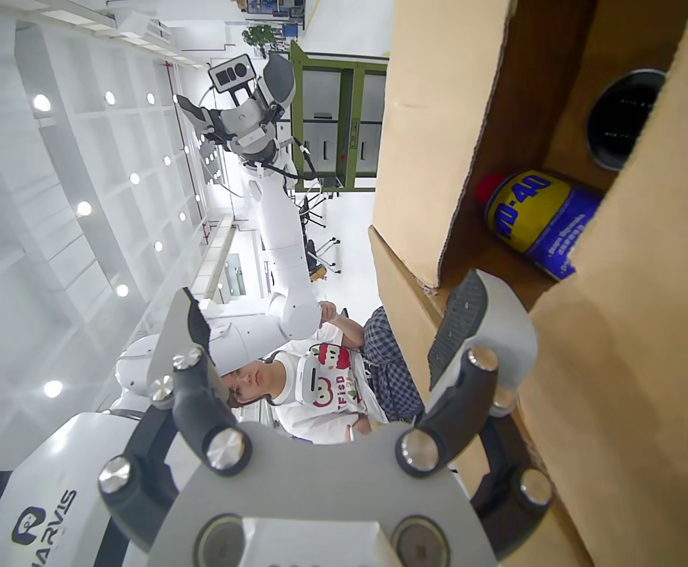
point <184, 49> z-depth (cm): 501.6
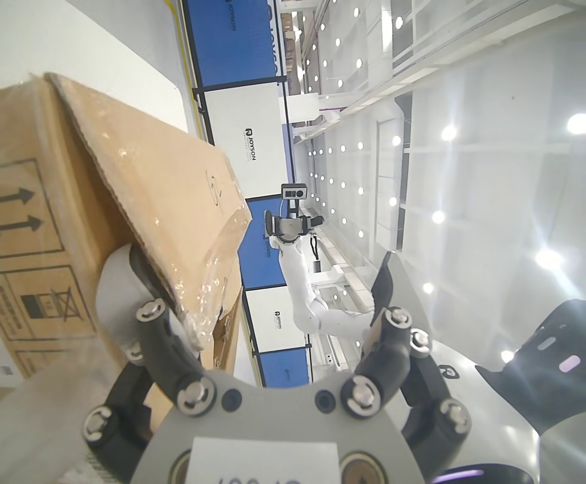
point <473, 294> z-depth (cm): 387.6
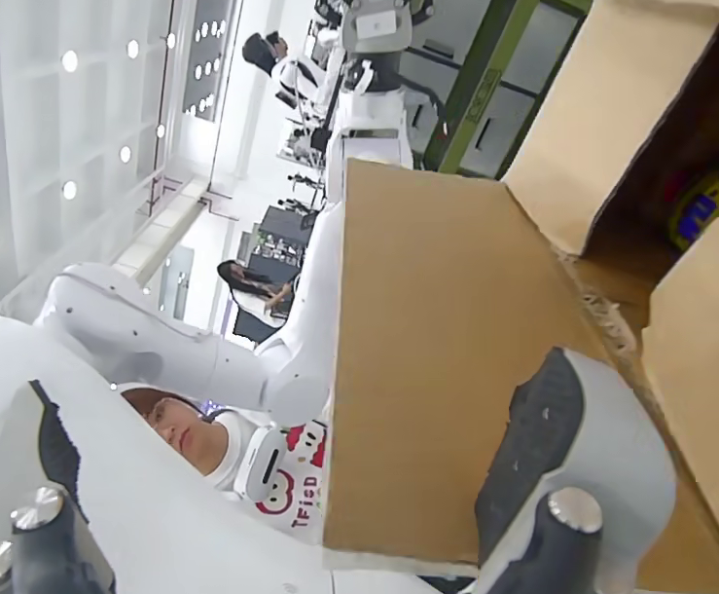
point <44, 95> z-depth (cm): 458.1
